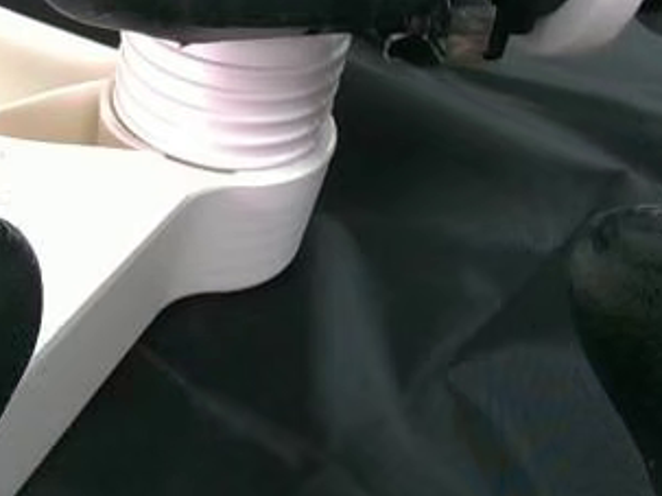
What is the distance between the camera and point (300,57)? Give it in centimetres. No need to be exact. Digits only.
17
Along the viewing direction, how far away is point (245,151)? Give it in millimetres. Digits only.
187
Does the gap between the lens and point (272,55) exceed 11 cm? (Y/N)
Y
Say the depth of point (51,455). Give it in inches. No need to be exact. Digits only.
7
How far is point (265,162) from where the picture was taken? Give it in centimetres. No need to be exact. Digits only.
19
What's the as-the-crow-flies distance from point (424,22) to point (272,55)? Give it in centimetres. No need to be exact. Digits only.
3
